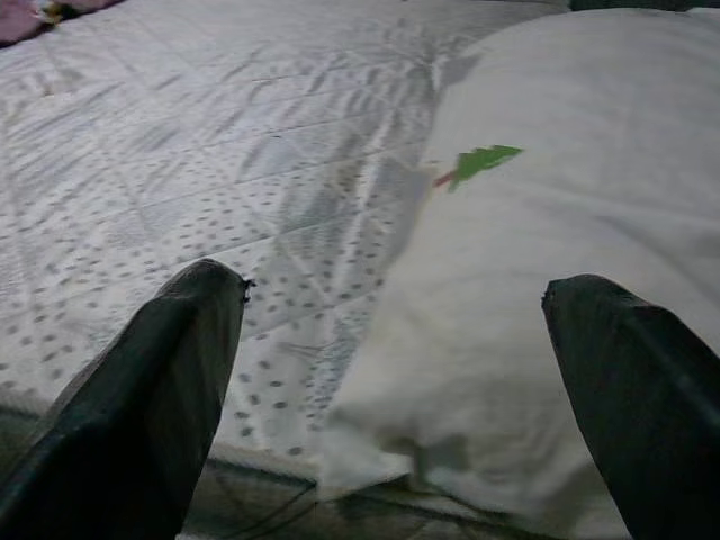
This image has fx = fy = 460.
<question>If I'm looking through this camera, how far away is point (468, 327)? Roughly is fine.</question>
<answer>Roughly 22 cm.</answer>
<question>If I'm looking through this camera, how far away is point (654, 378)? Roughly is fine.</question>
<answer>Roughly 7 cm.</answer>
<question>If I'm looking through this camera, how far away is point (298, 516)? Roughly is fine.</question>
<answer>Roughly 27 cm.</answer>
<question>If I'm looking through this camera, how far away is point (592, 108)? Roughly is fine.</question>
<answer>Roughly 28 cm.</answer>
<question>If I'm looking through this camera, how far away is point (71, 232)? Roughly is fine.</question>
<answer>Roughly 44 cm.</answer>
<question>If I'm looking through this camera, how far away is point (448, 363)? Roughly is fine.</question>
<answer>Roughly 22 cm.</answer>
